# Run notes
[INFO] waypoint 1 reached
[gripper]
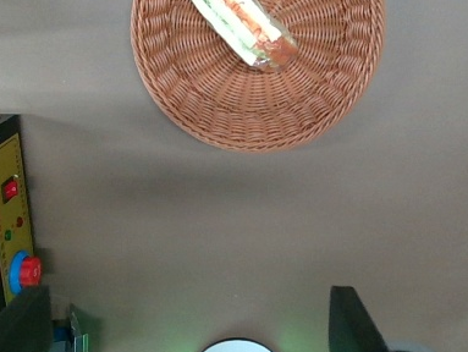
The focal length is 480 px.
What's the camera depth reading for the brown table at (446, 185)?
Its depth is about 671 mm.
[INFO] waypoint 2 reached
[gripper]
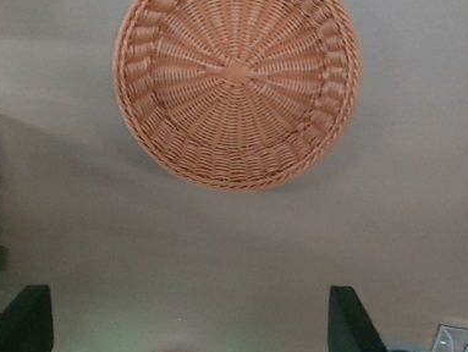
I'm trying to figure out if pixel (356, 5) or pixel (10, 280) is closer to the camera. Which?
pixel (356, 5)
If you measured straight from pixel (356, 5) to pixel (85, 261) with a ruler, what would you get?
Somewhere around 523 mm.
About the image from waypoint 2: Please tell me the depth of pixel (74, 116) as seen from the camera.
Roughly 635 mm.
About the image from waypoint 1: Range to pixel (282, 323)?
I'd say 757 mm.
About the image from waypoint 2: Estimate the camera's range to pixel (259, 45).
Looks like 582 mm.
